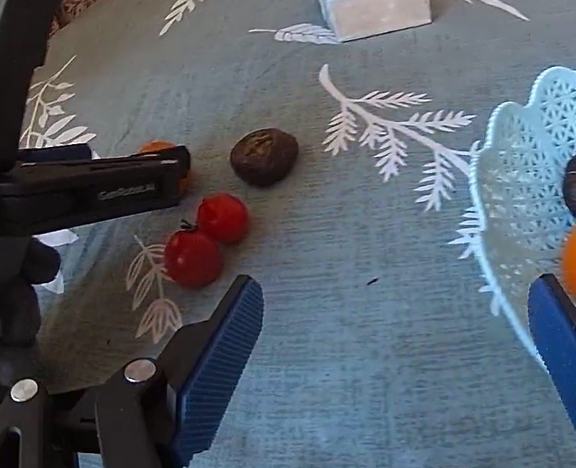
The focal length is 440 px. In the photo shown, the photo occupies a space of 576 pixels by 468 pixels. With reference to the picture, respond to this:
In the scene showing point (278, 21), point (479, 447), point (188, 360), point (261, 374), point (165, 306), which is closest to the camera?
point (188, 360)

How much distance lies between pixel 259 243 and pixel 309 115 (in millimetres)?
112

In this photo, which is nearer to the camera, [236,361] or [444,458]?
[236,361]

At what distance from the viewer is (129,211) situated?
19.3 cm

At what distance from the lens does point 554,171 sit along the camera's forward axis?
0.616 ft

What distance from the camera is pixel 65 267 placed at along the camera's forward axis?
0.845ft

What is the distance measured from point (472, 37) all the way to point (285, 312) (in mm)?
281

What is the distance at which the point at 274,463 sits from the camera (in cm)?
15.6

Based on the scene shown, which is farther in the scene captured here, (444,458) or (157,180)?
(157,180)

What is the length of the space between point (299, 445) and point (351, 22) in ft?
1.082

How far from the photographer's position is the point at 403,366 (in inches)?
6.68

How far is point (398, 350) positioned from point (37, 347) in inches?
7.79

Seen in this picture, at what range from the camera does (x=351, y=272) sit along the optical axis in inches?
8.17

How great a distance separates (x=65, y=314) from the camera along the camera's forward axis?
232mm

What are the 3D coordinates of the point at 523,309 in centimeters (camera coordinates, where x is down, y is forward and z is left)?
(2.7, 12.7, -7.4)

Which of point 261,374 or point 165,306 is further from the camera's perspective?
point 165,306

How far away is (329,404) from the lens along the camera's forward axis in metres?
0.168

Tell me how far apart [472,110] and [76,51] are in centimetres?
51.0

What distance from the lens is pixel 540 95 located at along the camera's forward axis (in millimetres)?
184

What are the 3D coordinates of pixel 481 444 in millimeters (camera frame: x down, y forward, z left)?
(82, 140, -66)

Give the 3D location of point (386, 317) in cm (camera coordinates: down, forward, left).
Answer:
(3.7, 18.8, -4.2)

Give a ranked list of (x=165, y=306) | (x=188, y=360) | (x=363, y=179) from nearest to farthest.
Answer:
(x=188, y=360) → (x=165, y=306) → (x=363, y=179)

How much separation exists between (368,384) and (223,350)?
0.093m
